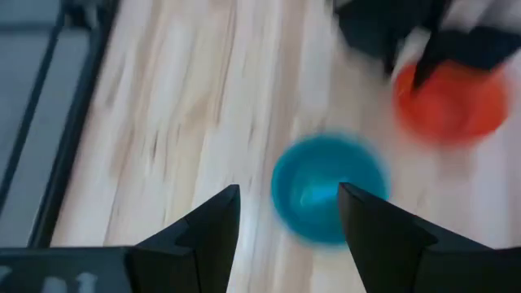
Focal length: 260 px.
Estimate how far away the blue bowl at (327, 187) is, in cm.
27.9
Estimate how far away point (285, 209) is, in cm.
29.8
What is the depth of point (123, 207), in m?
0.396
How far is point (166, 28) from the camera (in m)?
0.464
